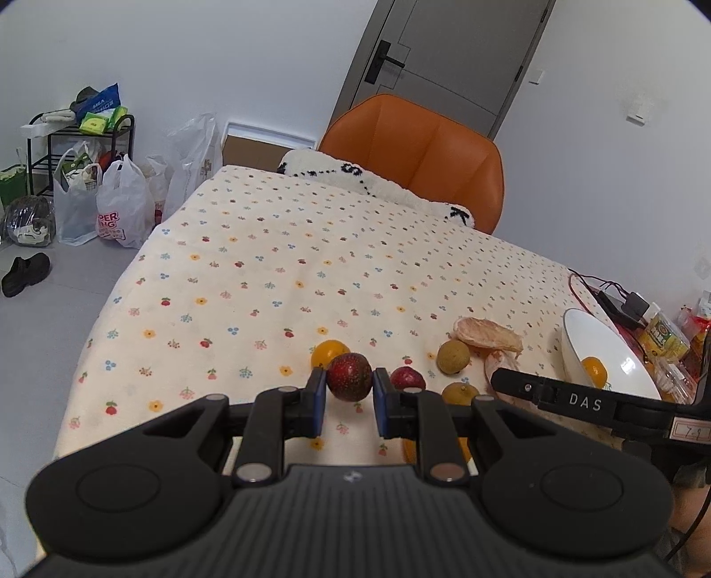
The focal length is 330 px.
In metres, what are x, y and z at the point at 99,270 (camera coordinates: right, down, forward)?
(-1.050, -0.116, 1.085)

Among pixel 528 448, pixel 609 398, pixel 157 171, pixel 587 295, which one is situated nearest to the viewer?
pixel 528 448

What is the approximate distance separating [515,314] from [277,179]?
352 mm

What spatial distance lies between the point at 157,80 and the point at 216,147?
0.52 meters

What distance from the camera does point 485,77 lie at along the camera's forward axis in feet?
4.46

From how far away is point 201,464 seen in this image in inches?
2.29

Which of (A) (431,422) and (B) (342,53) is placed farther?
(B) (342,53)

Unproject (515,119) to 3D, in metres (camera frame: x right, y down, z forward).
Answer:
(0.878, -0.952, 1.427)

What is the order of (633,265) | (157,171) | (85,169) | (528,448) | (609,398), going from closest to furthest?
(528,448) < (609,398) < (633,265) < (85,169) < (157,171)

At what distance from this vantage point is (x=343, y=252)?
12.81 inches

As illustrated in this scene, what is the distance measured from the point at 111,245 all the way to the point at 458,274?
1478mm

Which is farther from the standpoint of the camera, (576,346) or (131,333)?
(576,346)

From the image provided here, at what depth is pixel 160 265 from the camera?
0.733ft

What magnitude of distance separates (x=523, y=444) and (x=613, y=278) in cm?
120.9

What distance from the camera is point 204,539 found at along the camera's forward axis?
3.9cm

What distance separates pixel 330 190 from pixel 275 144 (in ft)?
3.82

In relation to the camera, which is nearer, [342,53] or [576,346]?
[576,346]

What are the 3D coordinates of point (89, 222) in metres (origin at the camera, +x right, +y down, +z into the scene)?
(-1.156, -0.333, 1.097)

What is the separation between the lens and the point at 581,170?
41.16 inches

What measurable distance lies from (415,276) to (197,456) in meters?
0.30

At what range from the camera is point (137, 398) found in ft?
0.47

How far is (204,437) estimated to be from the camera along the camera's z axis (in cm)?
7.1

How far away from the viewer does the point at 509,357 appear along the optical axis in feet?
0.85
